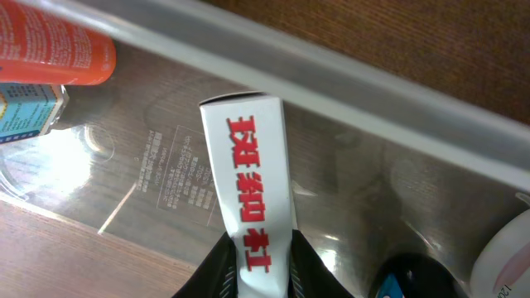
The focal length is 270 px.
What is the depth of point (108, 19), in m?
0.122
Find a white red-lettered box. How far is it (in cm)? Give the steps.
Position in the image: (243, 115)
Endpoints: (218, 200), (290, 192)
Size in pixels = √((290 − 218)² + (200 − 192)²) = 72 px
Actual size ≈ 2.2 cm
Depth = focal length × actual size ÷ size in pixels = 270 × 2.2 ÷ 72 = 8.2 cm
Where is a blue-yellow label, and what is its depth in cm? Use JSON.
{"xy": [28, 100], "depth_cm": 10.3}
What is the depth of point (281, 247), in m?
0.085
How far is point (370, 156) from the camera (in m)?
0.129
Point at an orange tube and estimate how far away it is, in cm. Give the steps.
Position in the image: (54, 53)
Endpoints: (56, 84), (58, 18)
Size in pixels = √((58 − 56)² + (84 − 18)²) = 66 px
Actual size ≈ 2.2 cm
Depth = focal length × actual size ÷ size in pixels = 270 × 2.2 ÷ 66 = 9.0 cm
